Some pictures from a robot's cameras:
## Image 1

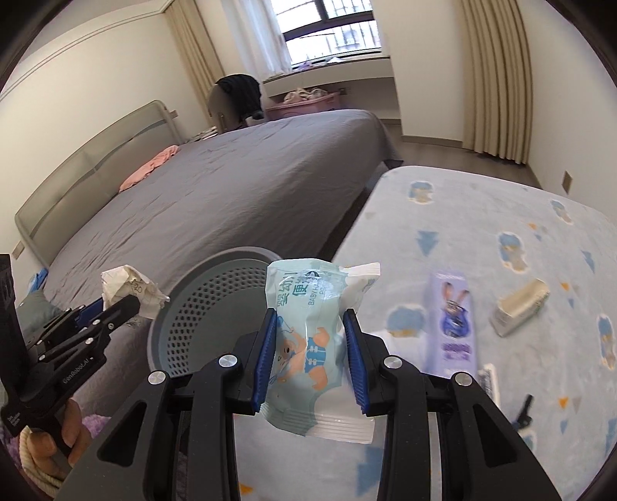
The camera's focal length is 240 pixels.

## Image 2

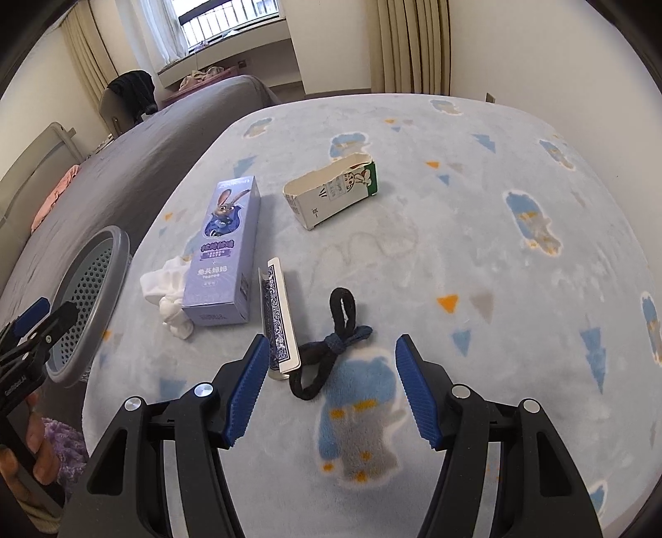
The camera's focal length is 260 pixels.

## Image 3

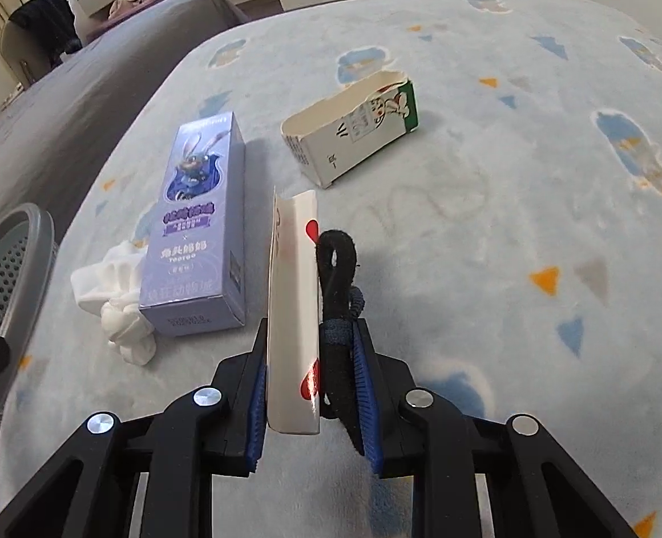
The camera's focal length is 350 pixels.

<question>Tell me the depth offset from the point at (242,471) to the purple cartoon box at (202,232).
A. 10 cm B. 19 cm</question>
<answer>A</answer>
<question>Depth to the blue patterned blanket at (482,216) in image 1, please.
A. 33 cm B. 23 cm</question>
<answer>A</answer>
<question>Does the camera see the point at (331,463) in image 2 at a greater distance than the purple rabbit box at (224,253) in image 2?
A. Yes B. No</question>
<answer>B</answer>
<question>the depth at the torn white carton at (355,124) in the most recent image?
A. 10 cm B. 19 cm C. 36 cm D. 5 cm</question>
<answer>B</answer>
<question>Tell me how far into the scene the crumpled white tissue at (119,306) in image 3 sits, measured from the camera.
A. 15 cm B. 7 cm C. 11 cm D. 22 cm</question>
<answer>A</answer>
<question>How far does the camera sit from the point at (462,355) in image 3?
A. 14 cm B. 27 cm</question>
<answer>A</answer>
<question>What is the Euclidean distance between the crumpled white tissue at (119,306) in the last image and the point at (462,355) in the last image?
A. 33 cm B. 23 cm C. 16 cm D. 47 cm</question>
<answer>C</answer>
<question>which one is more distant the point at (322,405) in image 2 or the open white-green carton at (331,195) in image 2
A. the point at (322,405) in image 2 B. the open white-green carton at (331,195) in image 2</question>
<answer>B</answer>
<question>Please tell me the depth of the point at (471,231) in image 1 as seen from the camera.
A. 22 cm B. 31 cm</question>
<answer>B</answer>
